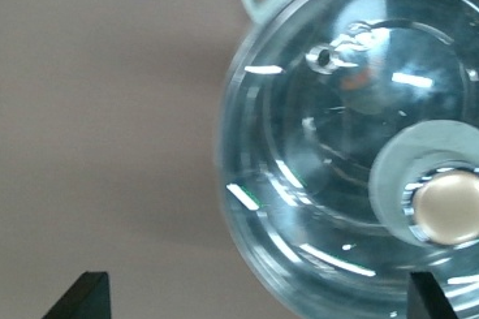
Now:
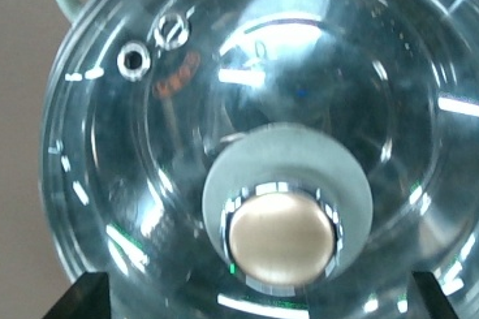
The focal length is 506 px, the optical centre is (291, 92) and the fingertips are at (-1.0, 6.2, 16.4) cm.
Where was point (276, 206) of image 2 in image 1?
[455, 183]
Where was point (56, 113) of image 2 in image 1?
[241, 101]
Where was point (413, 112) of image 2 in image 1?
out of view
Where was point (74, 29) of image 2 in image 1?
[264, 27]
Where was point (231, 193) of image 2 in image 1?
[404, 171]
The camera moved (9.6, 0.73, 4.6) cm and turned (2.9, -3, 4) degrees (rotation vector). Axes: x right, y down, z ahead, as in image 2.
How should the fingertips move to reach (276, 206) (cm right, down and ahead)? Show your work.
Match in image 1: (455, 183)
Lens distortion: small
Without the rotation = (455, 183) rotated by (-2.9, 3, -4) degrees = (494, 199)
Disparity in x = 494 - 276 = 218 px
Pixels from centre = 494 - 291 = 203 px
Depth = (focal length * move right - pixels from centre * move ahead) / disparity = (506 * 9.6 - 203 * 4.6) / 218 = (4857.6 - 933.8) / 218 = 3923.8 / 218 = 18.0 cm
Right of the camera = (x - centre x) * depth / focal length = (276 - 291) * 18.0 / 506 = -0.5 cm
Down from the camera = (y - centre y) * depth / focal length = (206 - 92) * 18.0 / 506 = 4.1 cm
From the fingertips = (right, down, depth) - fingertips = (-0.5, 4.1, 18.0) - (-1.0, 6.2, 16.4) = (0.5, -2.1, 1.6) cm
Between the fingers? no
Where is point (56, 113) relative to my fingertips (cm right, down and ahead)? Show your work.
Match in image 1: (241, 101)
Lens distortion: small
Without the rotation = (241, 101) rotated by (-2.9, 3, -4) degrees = (269, 129)
Disparity in x = 269 - 56 = 213 px
Pixels from centre = 269 - 291 = -22 px
Depth = (focal length * move right - pixels from centre * move ahead) / disparity = (506 * 9.6 - (-22) * 4.6) / 213 = (4857.6 - (-101.2)) / 213 = 4958.8 / 213 = 23.3 cm
Right of the camera = (x - centre x) * depth / focal length = (56 - 291) * 23.3 / 506 = -10.8 cm
Down from the camera = (y - centre y) * depth / focal length = (113 - 92) * 23.3 / 506 = 1.0 cm
From the fingertips = (right, down, depth) - fingertips = (-10.8, 1.0, 23.3) - (-1.0, 6.2, 16.4) = (-9.8, -5.2, 6.9) cm
Between the fingers? no
